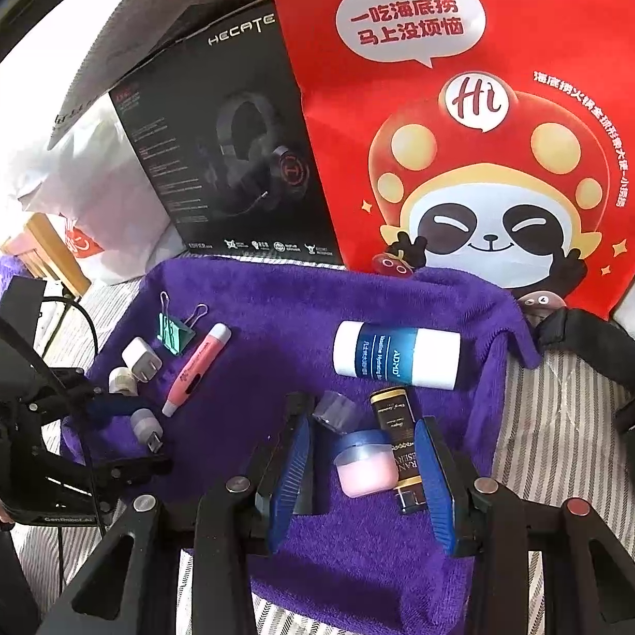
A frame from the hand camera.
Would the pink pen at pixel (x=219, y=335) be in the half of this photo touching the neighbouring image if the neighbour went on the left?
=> yes
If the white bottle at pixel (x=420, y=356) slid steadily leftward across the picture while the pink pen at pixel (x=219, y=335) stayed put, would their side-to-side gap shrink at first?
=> yes
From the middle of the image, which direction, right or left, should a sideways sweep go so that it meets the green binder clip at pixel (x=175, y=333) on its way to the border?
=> left
